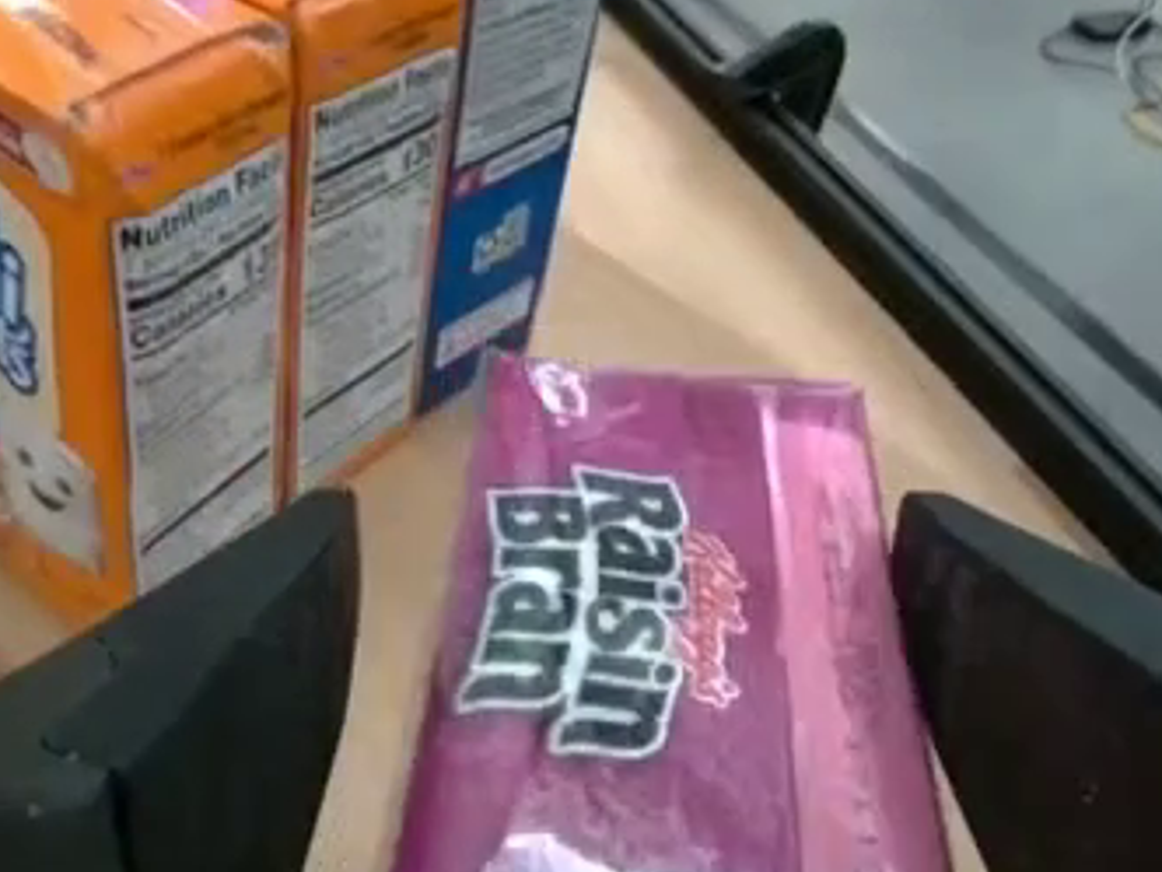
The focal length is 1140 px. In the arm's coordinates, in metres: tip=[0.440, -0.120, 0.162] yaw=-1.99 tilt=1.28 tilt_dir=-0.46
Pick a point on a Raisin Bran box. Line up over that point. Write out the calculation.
Raisin Bran box: at (673, 817)
Spot straight below the gripper: (629, 540)
Error right in the picture ≈ 0.000 m
Error up in the picture ≈ -0.030 m
Picture right, in the arm's axes = (cos(yaw), sin(yaw)) = (cos(-1.99), sin(-1.99)) = (-0.407, -0.913)
Picture up, in the arm's axes = (-sin(yaw), cos(yaw)) = (0.913, -0.407)
Move = error right * picture right + error up * picture up = 0.000 * (-0.407, -0.913) + (-0.030) * (0.913, -0.407) = (-0.027, 0.012) m
Target = tip + move = (0.440, -0.120) + (-0.027, 0.012) = (0.413, -0.108) m
Distance to move = sqrt((-0.027)^2 + 0.012^2) = 0.030 m
Lined up before the move (within 0.02 m)? 0.030 >= 0.02, so no
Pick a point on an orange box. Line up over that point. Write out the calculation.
Orange box: at (36, 82)
Spot straight below the gripper: (629, 540)
Error right in the picture ≈ -0.076 m
Error up in the picture ≈ 0.066 m
Picture right, in the arm's axes = (cos(yaw), sin(yaw)) = (cos(-1.99), sin(-1.99)) = (-0.407, -0.913)
Picture up, in the arm's axes = (-sin(yaw), cos(yaw)) = (0.913, -0.407)
Move = error right * picture right + error up * picture up = -0.076 * (-0.407, -0.913) + 0.066 * (0.913, -0.407) = (0.091, 0.043) m
Target = tip + move = (0.440, -0.120) + (0.091, 0.043) = (0.531, -0.077) m
Distance to move = sqrt(0.091^2 + 0.043^2) = 0.101 m
Lined up before the move (within 0.02 m)? 0.101 >= 0.02, so no
